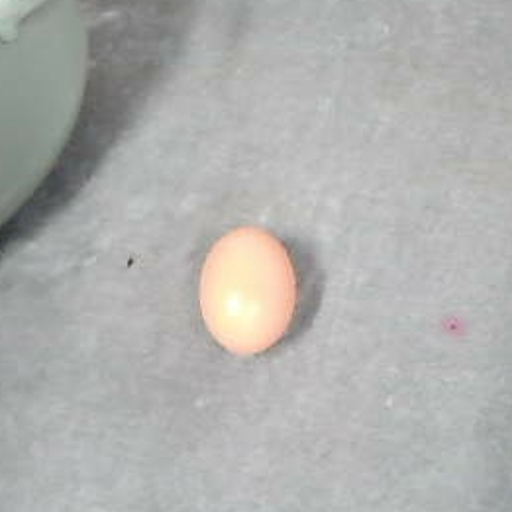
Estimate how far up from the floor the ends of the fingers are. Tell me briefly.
The tips are 23.5 cm up.
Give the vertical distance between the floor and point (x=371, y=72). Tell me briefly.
Its height is 0.0 cm.
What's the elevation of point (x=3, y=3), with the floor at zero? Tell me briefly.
It's 11.7 cm up.
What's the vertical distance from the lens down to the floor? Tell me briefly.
It's 36.4 cm up.
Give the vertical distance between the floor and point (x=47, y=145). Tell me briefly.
Its height is 3.6 cm.
